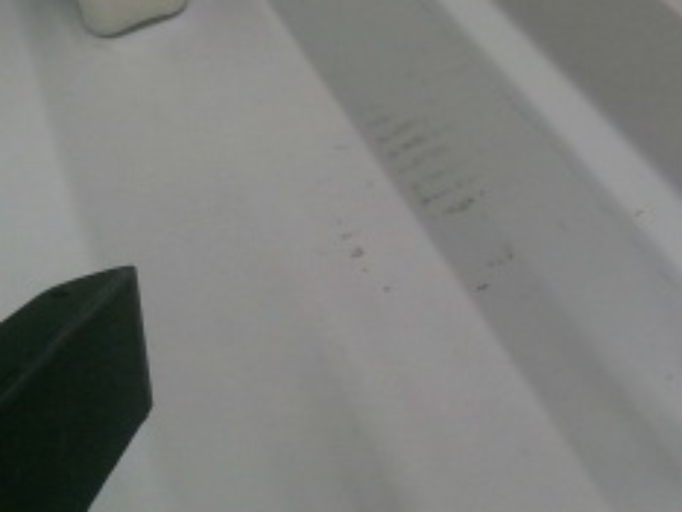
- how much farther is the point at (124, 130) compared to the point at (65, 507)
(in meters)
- Looks like 0.247 meters.
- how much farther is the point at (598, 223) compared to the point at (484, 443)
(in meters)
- Looks like 0.054 meters.
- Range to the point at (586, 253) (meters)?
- 0.275 meters, roughly.
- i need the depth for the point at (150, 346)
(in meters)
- It's 0.256 meters away.
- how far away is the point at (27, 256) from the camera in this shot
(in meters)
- The point at (27, 256) sits about 0.282 meters away.
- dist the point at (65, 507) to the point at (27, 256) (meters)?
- Around 0.232 meters, point to point.
